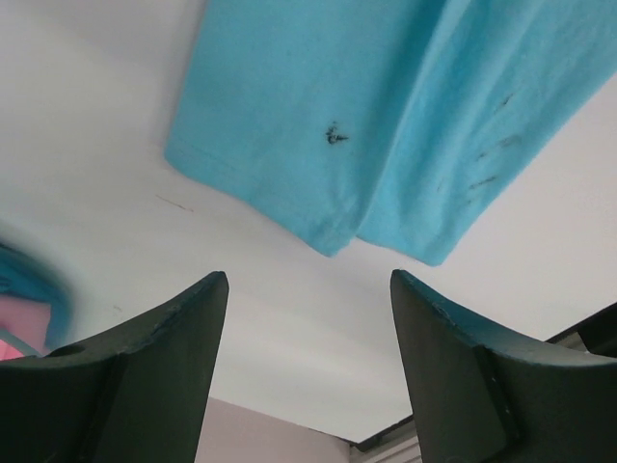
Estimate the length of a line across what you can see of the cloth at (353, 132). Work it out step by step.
Real span ≈ 19.9 cm
Opposite edges: (171, 132), (554, 132)
Span in pixels = 554 - 171 = 383 px
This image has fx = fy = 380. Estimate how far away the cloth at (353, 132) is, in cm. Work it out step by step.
Depth = focal length · real span / span in pixels = 380 · 19.9 / 383 = 19.7 cm
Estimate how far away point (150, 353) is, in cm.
8.0
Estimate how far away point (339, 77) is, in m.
0.18
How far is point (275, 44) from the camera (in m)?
0.17
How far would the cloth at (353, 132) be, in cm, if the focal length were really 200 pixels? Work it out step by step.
Depth = focal length · real span / span in pixels = 200 · 19.9 / 383 = 10.4 cm
